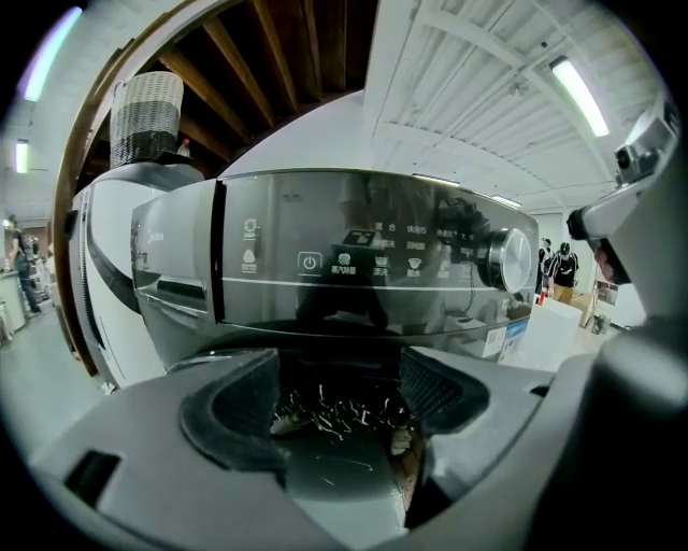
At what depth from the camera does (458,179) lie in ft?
10.792

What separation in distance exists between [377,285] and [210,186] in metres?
0.176

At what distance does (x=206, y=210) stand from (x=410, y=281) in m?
0.192

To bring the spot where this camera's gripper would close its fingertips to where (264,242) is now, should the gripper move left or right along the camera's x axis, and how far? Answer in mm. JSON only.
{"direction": "left", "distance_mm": 72}

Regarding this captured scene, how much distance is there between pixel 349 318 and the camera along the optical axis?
0.370 feet

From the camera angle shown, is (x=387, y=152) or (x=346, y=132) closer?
(x=346, y=132)

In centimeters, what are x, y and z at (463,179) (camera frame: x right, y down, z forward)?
(308.3, -241.0, 323.7)

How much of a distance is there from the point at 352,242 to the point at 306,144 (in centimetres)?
183.4

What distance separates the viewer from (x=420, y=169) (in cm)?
320.9

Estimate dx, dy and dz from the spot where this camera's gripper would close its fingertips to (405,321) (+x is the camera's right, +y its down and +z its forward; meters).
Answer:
(0.039, -0.018, 0.004)

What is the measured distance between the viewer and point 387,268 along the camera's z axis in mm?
128

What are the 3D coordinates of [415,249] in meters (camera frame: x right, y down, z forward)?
(0.060, -0.020, 0.127)

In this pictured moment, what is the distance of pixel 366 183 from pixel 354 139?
1.904m

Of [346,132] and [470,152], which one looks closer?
[346,132]

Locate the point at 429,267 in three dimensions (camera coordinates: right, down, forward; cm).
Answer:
(7.4, -0.5, 12.9)

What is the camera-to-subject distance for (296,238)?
12.3cm

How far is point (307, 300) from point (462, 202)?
164mm

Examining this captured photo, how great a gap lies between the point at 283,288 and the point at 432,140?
3444mm

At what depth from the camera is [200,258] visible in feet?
0.410

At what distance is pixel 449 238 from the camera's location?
126mm

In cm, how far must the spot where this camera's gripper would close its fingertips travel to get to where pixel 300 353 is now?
4.1

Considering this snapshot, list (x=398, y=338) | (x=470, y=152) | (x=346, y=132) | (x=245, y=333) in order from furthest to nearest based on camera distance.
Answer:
(x=470, y=152) > (x=346, y=132) > (x=245, y=333) > (x=398, y=338)

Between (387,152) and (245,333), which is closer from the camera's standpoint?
(245,333)

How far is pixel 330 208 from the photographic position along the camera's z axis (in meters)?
0.120

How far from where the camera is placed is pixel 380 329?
0.375 feet

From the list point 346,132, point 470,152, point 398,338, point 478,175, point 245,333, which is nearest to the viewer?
point 398,338
